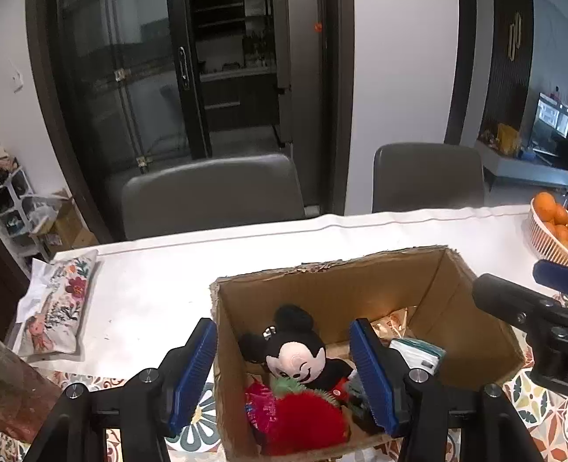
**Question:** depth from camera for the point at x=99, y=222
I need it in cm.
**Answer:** 140.2 cm.

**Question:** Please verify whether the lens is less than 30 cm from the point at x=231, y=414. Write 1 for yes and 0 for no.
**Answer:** 1

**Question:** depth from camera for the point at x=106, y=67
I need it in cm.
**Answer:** 94.0 cm.

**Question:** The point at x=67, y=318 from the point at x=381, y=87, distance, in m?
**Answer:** 1.397 m.

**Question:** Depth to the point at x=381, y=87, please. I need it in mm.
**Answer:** 1106 mm.

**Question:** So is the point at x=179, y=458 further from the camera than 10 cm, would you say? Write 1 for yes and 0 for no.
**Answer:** 1

